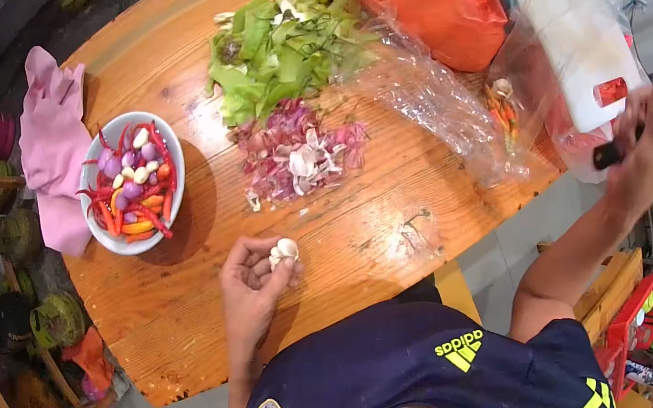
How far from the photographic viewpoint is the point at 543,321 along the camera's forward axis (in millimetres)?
257

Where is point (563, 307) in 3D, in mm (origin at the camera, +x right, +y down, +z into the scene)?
(280, 126, 249)

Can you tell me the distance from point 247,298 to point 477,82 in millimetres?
415

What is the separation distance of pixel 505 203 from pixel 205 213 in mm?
404

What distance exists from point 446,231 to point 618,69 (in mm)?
391

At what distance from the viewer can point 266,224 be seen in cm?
33.9

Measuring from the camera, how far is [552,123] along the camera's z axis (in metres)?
0.332

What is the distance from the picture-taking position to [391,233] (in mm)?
353

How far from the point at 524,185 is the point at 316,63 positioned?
33.9cm

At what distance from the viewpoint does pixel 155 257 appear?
1.063ft

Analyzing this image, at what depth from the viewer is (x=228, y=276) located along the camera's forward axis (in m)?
0.281

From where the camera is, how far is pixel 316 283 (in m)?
0.343

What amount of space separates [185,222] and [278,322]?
0.166 meters

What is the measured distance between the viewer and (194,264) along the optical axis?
33.0 cm

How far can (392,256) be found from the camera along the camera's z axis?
0.351 meters

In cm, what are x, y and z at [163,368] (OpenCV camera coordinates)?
(-23.6, 22.7, 31.9)

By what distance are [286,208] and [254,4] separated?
0.264 m

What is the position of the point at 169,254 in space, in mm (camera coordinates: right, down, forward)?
(-199, 62, 327)
